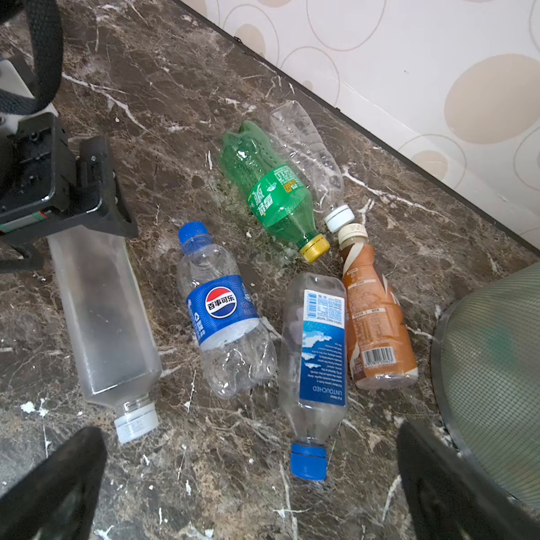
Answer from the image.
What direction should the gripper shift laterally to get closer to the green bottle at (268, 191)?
Right.

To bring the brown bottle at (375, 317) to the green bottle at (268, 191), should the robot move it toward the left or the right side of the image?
Left.

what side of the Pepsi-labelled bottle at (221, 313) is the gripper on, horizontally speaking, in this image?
Right.

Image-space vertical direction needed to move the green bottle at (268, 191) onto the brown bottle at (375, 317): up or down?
Down.

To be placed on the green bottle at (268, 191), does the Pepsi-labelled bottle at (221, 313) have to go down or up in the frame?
Up.

